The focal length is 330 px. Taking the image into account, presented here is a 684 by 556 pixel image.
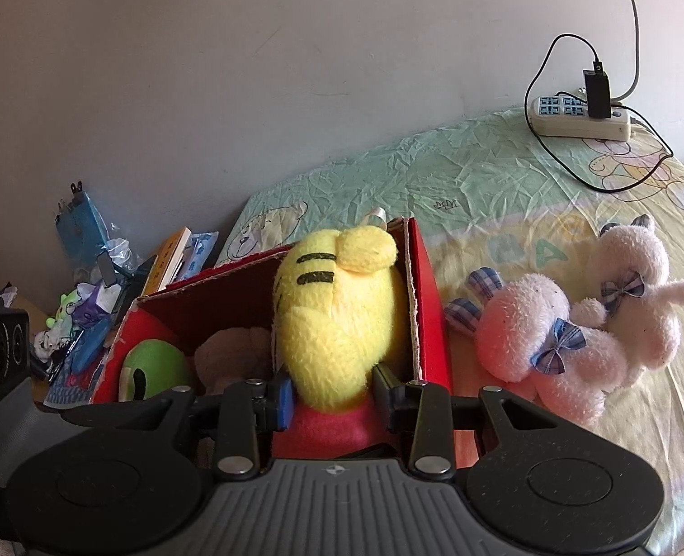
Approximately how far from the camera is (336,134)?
0.592 meters

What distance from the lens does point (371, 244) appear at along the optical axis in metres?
0.153

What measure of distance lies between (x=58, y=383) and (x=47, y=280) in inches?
26.91

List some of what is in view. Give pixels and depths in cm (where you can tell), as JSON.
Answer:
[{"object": "red cardboard box", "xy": [426, 307]}, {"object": "bed sheet", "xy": [471, 181], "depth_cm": 41.7}]

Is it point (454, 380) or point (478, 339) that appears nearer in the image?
point (478, 339)

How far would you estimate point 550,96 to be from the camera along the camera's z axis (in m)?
0.421

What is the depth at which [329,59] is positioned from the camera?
486 millimetres

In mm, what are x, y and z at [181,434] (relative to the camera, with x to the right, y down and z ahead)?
(-37, 36, 66)

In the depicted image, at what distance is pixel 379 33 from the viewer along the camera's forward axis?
1.457ft

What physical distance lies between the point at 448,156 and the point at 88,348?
81.4cm

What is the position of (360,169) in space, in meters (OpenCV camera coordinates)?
(0.032, -0.188, 0.566)

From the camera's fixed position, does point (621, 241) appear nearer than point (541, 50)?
Yes

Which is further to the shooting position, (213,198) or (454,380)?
(213,198)

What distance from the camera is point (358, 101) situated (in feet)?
1.777

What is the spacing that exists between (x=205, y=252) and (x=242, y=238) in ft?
0.441

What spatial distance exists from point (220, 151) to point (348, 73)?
0.303 m

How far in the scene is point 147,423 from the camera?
6.8 cm

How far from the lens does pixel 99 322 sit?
0.671 metres
